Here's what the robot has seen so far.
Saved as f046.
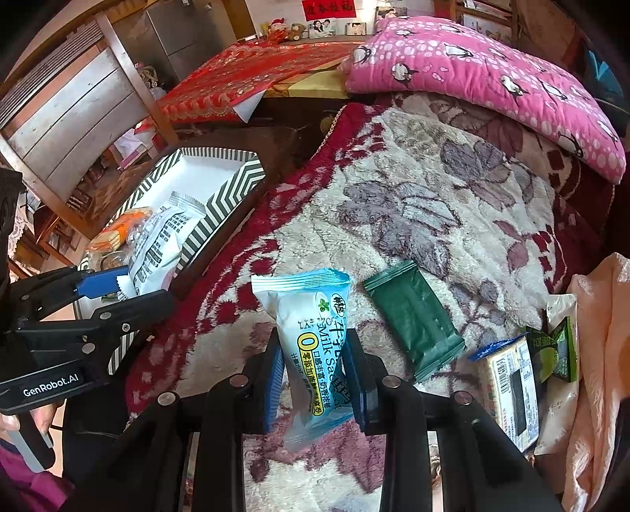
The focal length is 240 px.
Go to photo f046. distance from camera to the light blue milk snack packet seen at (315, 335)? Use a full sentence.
The estimated depth of the light blue milk snack packet seen at (315, 335) from the camera is 9.8 centimeters.
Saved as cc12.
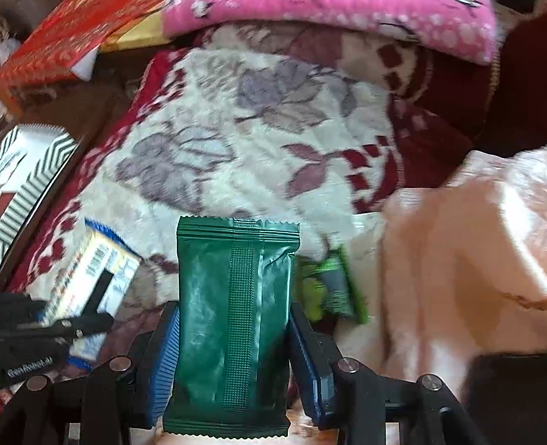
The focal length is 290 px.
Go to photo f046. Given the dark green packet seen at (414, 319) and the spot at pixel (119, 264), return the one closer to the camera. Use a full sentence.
Comparing the dark green packet seen at (414, 319) and the spot at pixel (119, 264), the smaller distance from the camera belongs to the dark green packet seen at (414, 319).
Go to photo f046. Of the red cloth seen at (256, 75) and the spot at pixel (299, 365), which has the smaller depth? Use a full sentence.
When the red cloth seen at (256, 75) and the spot at pixel (299, 365) are compared by distance to the camera, the closer is the spot at pixel (299, 365).
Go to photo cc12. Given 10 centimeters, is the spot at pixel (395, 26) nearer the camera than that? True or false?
false
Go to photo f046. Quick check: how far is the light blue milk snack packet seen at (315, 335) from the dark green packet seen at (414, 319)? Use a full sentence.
distance from the light blue milk snack packet seen at (315, 335) to the dark green packet seen at (414, 319) is roughly 11.4 centimeters
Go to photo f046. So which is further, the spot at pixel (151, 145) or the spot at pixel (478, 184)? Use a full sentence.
Given the spot at pixel (151, 145) and the spot at pixel (478, 184), the farther one from the lens is the spot at pixel (151, 145).
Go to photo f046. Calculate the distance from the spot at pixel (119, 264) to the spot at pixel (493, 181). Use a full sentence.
The actual distance between the spot at pixel (119, 264) and the spot at pixel (493, 181) is close to 52.2 centimeters.
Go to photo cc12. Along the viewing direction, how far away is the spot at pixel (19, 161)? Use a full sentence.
Judging by eye, the spot at pixel (19, 161) is 36.2 centimeters from the camera.
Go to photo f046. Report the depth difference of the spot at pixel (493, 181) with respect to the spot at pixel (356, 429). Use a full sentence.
The depth of the spot at pixel (493, 181) exceeds that of the spot at pixel (356, 429) by 9.6 centimeters.
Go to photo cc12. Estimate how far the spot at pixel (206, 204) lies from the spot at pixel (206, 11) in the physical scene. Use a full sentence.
Measured in 3D, the distance from the spot at pixel (206, 11) to the spot at pixel (206, 204) is 32.2 centimeters.
